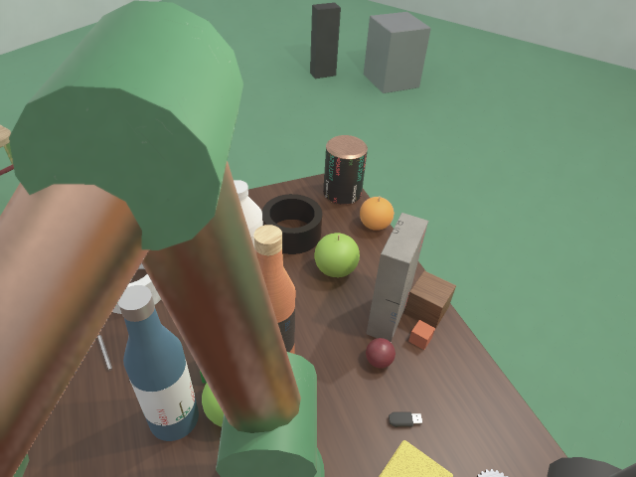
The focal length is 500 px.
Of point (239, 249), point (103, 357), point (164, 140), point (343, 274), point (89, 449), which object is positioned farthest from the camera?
point (343, 274)

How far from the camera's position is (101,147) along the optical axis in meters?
0.200

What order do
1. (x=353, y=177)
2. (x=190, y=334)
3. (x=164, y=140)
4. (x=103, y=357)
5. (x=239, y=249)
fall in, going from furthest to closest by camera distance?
(x=353, y=177), (x=103, y=357), (x=190, y=334), (x=239, y=249), (x=164, y=140)

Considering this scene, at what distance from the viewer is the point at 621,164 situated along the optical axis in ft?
7.951

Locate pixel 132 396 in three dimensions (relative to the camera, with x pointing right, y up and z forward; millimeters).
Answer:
(-237, -201, 633)

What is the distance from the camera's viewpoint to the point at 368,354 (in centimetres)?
66.3

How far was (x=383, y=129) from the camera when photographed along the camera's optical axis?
8.421ft

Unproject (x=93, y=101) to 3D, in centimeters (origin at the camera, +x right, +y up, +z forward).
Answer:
(-8.4, 5.1, 18.6)

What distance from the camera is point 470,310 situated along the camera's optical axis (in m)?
1.717

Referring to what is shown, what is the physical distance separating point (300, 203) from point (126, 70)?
0.673m

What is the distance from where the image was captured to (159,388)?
512mm

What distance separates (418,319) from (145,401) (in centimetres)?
39.6

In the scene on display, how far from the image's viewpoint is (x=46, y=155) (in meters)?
0.203

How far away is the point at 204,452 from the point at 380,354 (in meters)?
0.248

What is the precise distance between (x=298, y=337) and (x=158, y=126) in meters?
0.549

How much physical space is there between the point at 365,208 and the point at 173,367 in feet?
1.494

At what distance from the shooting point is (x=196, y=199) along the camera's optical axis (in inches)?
8.60

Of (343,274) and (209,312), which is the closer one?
(209,312)

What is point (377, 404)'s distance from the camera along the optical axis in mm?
638

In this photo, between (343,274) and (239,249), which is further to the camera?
(343,274)

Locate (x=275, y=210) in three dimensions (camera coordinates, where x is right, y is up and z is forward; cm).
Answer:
(-7.3, 4.9, 86.1)

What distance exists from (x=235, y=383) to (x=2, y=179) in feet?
7.341
